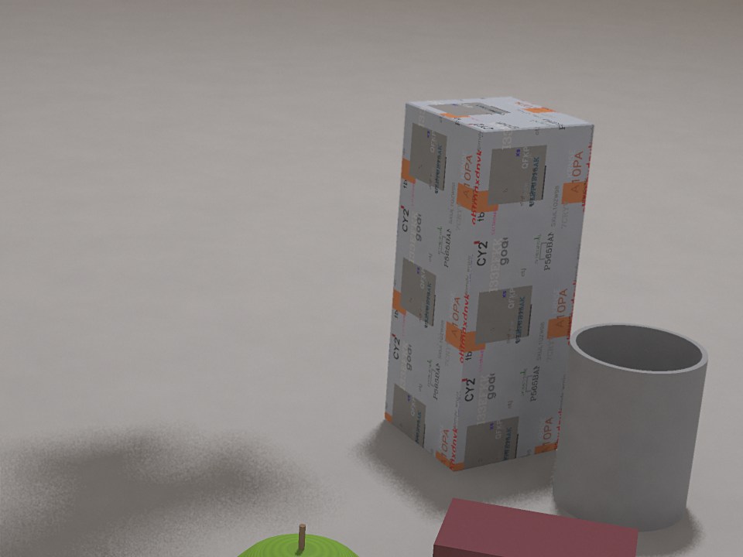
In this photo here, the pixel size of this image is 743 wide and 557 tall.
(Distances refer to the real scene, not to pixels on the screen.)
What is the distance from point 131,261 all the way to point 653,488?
1.680 ft

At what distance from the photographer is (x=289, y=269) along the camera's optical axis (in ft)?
3.40

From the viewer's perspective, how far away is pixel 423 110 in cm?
70.5

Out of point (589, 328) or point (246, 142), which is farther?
point (246, 142)

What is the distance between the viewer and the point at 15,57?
6.153ft

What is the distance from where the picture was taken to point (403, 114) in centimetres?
164.8

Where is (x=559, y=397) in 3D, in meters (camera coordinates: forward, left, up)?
(0.741, -0.106, -0.067)

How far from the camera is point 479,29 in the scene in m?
2.46

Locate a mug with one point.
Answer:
(628, 425)

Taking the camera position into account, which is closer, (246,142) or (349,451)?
(349,451)

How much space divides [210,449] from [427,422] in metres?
0.12

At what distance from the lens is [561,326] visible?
726 mm

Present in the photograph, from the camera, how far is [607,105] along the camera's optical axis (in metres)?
1.79

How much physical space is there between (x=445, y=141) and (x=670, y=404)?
0.18 meters

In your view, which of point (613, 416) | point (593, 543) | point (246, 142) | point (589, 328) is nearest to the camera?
point (593, 543)

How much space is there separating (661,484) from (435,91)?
3.970 ft

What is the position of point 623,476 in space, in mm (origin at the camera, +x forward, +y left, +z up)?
(659, -126, -100)

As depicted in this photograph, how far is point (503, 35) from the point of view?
7.873 ft
